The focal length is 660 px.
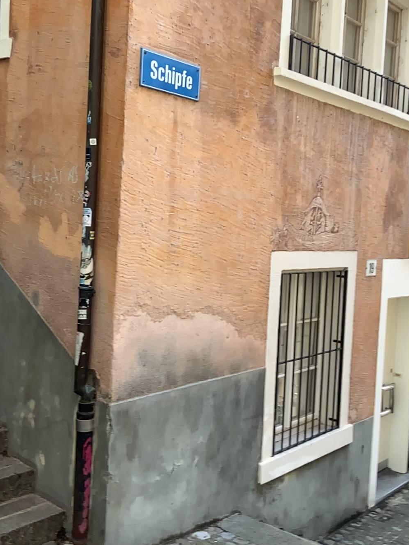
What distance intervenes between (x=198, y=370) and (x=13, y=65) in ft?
7.79

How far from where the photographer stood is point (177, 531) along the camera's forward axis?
434 centimetres

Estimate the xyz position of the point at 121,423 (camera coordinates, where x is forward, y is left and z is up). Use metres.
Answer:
(3.89, 0.48, -0.88)

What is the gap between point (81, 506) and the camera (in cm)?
389

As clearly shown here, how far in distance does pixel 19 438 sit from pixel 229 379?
56.8 inches

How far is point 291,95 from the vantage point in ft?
16.0

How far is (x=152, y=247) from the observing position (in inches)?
155

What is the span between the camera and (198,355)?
4385 mm

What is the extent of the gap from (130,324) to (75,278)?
442 mm

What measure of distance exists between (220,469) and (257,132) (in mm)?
2385

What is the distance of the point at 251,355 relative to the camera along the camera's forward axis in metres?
4.85

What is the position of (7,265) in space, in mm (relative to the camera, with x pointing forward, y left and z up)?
(4399, 1305, 46)

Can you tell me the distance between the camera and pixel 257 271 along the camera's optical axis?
480 centimetres

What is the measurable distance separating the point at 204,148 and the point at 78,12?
1.11 meters

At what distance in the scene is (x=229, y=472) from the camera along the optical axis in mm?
4764

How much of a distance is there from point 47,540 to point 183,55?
2.97 m

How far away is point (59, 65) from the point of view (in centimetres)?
403

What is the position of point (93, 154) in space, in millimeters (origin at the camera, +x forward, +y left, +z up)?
(3830, 645, 688)
